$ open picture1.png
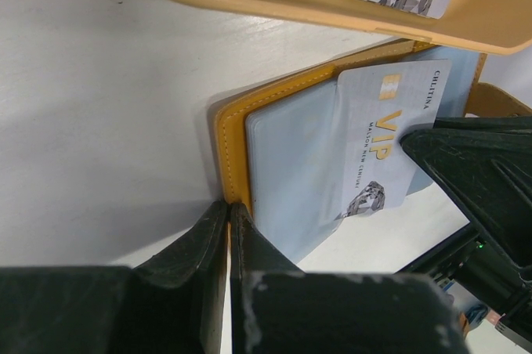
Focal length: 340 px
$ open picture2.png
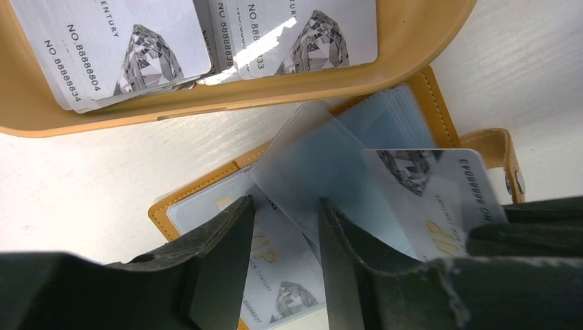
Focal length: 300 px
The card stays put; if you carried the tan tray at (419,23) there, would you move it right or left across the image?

Left

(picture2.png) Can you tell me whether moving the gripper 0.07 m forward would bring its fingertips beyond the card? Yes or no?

Yes

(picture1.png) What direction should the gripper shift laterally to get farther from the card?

Left

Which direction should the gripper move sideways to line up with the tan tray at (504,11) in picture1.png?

Right

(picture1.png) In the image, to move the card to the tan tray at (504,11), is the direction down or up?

Up

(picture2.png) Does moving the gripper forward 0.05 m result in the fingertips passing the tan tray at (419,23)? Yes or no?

Yes

